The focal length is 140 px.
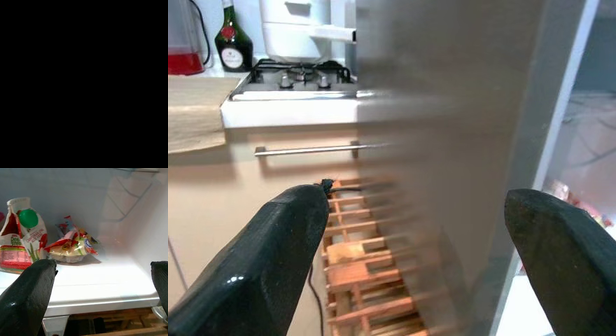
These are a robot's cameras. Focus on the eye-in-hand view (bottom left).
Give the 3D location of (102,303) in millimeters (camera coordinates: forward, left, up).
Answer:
(214, -28, -78)

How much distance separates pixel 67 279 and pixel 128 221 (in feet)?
0.64

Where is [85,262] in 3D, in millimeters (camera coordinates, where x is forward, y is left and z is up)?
(287, -4, -22)

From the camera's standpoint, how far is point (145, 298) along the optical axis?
0.23m

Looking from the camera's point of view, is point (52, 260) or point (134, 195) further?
point (134, 195)

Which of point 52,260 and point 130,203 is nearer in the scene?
point 52,260

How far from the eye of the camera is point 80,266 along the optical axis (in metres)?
0.28

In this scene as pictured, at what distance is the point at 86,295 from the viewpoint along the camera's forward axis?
8.57 inches

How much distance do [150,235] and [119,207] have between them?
4.96 inches

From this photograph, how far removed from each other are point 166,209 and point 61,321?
9.28 inches

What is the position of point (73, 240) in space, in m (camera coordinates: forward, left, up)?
(0.273, 0.021, 0.023)

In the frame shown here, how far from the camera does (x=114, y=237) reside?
0.37m

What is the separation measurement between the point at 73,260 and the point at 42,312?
196 millimetres

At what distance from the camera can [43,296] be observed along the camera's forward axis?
0.251 ft

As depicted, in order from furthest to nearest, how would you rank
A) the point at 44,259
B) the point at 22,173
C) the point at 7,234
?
the point at 22,173, the point at 7,234, the point at 44,259

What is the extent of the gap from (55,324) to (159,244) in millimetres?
207

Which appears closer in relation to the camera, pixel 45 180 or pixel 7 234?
pixel 7 234

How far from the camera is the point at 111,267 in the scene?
28.2 centimetres

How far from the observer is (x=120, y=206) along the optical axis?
340 mm

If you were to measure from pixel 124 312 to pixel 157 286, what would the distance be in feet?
0.57

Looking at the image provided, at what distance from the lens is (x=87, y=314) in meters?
0.23

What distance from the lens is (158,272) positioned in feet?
0.29

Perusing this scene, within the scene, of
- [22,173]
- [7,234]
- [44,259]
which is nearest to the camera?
[44,259]
